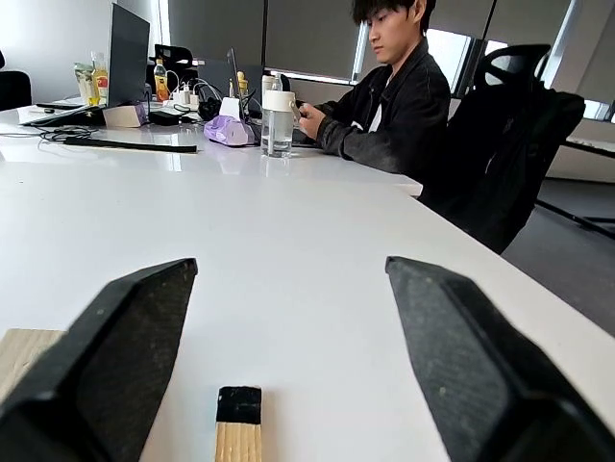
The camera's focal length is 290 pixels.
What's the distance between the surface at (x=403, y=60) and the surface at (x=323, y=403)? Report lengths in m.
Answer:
0.936 m
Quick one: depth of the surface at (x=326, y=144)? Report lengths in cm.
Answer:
77.8 cm
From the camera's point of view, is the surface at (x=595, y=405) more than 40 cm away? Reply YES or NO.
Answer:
NO
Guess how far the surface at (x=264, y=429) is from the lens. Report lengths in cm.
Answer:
14.8 cm
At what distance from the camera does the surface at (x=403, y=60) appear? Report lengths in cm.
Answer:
81.9 cm
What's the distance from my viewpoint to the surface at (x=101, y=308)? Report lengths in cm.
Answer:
6.2 cm
